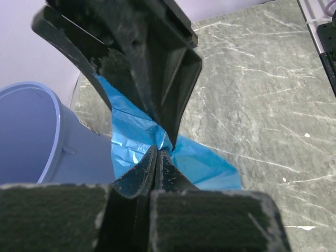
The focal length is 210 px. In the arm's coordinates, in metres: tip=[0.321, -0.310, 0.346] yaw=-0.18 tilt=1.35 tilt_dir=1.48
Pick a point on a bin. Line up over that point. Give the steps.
Bin: pixel (31, 136)
Spot straight below the gripper: (220, 202)
Offset right in the image ≈ -0.345 m
Offset up in the image ≈ 0.114 m
Image right, in the arm's axes = (cos(yaw), sin(yaw)) = (cos(-0.18), sin(-0.18)) = (0.984, -0.179)
Image up, in the arm's axes = (-sin(yaw), cos(yaw)) = (0.179, 0.984)
Move = offset right · image right + offset up · image up = -0.345 · (0.984, -0.179) + 0.114 · (0.179, 0.984) = (-0.319, 0.174) m
New position = tip + move = (0.321, -0.310) + (-0.319, 0.174) = (0.002, -0.136) m
Length of the move = √((-0.319)² + 0.174²) = 0.363 m
Lined up before the move (within 0.02 m)? 0.363 ≥ 0.02, so no
